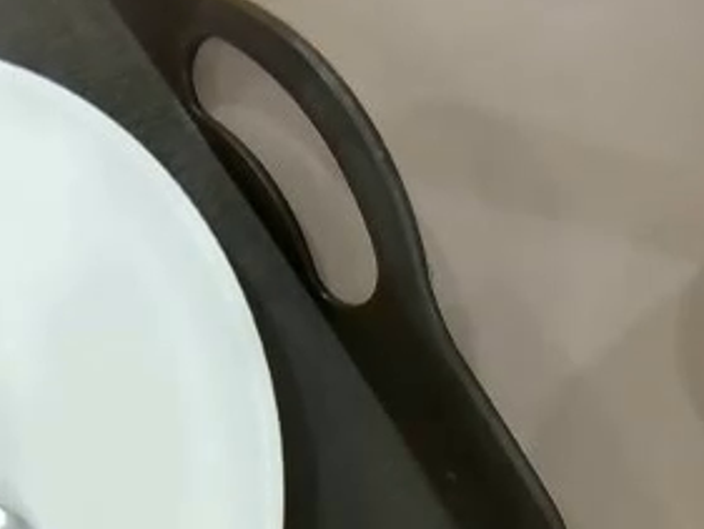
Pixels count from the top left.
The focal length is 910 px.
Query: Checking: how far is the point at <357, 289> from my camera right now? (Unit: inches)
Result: Roughly 9.7 in.
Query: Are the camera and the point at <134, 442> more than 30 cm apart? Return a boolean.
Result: False
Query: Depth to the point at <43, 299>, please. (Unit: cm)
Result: That's 22.3 cm.
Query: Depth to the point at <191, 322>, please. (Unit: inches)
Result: Approximately 8.6 in.
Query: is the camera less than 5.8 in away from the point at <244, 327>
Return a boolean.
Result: False
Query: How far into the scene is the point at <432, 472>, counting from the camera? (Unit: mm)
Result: Its depth is about 233 mm.
